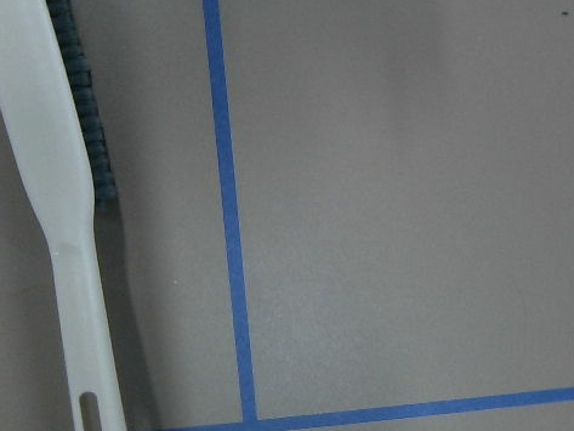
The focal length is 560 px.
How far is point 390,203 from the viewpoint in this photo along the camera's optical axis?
0.375 metres

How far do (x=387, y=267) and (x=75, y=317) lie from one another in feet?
0.644

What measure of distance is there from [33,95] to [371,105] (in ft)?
0.660

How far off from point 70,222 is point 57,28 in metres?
0.122

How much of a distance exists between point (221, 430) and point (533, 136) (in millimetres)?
295

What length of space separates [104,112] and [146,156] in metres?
0.038

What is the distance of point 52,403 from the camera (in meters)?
0.399

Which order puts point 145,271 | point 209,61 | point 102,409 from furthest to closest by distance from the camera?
point 145,271 → point 209,61 → point 102,409

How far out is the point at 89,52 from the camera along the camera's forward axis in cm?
36.0

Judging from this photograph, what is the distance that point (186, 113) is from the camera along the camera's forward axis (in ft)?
1.199

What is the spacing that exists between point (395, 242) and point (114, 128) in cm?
20.0

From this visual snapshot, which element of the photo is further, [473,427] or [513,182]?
[473,427]

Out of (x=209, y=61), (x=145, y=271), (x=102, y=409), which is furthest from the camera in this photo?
(x=145, y=271)

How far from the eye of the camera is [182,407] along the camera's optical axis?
400mm

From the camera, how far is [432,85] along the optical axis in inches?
14.24

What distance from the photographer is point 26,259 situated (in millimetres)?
382

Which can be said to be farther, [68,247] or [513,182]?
[513,182]

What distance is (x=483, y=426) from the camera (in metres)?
0.403

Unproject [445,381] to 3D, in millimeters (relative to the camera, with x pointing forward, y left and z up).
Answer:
(397, -112, -118)

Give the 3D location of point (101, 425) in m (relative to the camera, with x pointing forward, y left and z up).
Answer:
(0.326, 0.103, -0.117)

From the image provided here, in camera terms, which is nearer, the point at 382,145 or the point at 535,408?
the point at 382,145

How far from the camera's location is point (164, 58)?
0.360 metres

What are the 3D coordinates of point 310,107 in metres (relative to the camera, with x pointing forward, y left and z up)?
(0.364, -0.015, 0.071)
